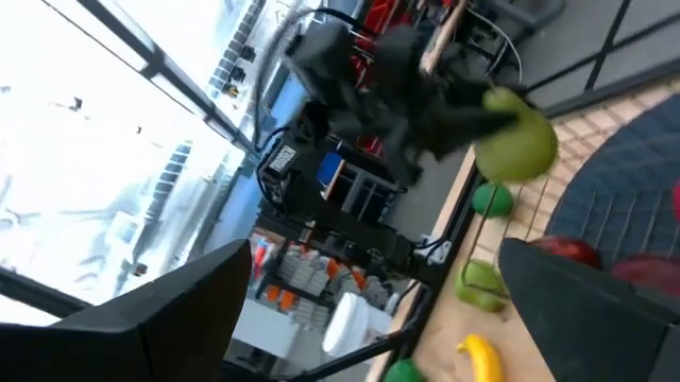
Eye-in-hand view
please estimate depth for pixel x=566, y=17 About 254 cm
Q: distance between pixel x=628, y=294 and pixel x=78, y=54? About 337 cm
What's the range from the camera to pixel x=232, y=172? About 493 cm
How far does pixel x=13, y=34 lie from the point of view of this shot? About 211 cm
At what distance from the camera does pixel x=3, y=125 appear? About 228 cm
